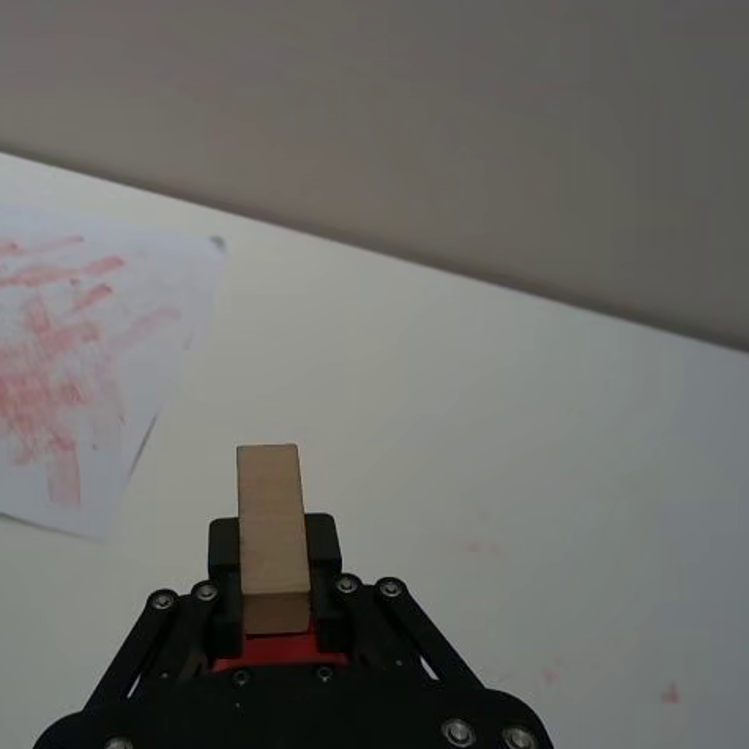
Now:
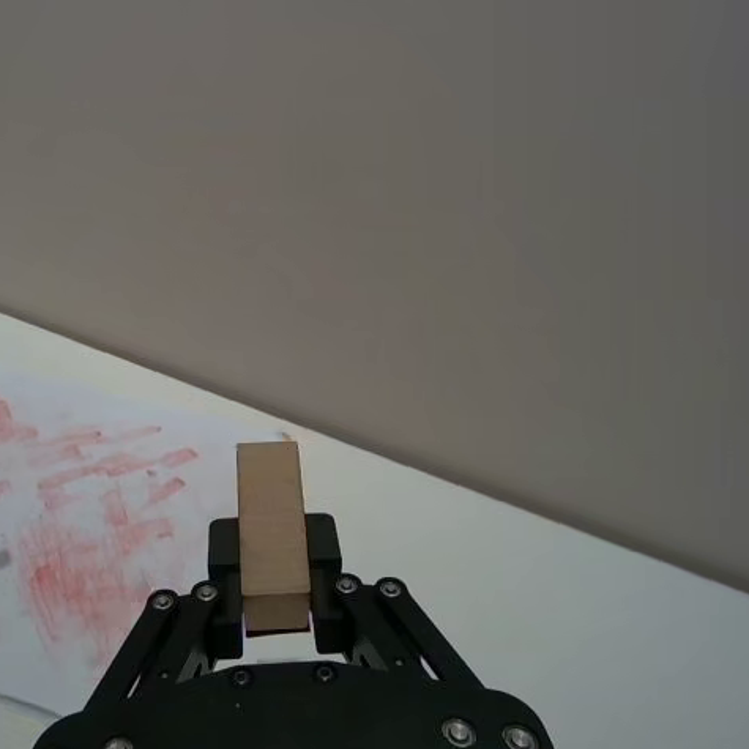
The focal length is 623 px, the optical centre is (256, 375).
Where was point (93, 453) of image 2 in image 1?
[9, 264]
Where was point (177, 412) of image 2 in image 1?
[99, 223]
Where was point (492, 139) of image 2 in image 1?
out of view
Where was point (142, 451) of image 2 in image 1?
[63, 261]
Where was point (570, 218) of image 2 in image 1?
out of view
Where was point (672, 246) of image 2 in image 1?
out of view
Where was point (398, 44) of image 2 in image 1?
out of view
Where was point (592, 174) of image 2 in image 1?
out of view
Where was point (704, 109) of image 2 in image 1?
out of view
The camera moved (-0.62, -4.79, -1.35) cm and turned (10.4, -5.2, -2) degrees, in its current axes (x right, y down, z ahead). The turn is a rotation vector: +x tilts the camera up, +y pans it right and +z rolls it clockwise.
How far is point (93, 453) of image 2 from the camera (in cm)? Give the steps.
Same point in image 1: (9, 264)
Lens distortion: small
With the camera's turn undone = (9, 264) rotated by (-10.4, 5.2, 2) degrees = (78, 373)
Disparity in y = 373 − 453 = -80 px
Pixels from centre = 373 − 375 = -2 px
Depth = (focal length × move down − pixels from centre × move ahead) ÷ disparity = (623 × (-4.79) − (-2) × (-1.35)) ÷ (-80) = (-2984.17 − 2.7) ÷ (-80) = -2986.87 ÷ (-80) = 37.3 cm
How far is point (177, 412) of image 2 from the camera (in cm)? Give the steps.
Same point in image 1: (99, 223)
Lens distortion: small
With the camera's turn undone = (99, 223) rotated by (-10.4, 5.2, 2) degrees = (165, 336)
Disparity in y = 336 − 412 = -76 px
Pixels from centre = 336 − 375 = -39 px
Depth = (focal length × move down − pixels from centre × move ahead) ÷ disparity = (623 × (-4.79) − (-39) × (-1.35)) ÷ (-76) = (-2984.17 − 52.65) ÷ (-76) = -3036.82 ÷ (-76) = 40.0 cm
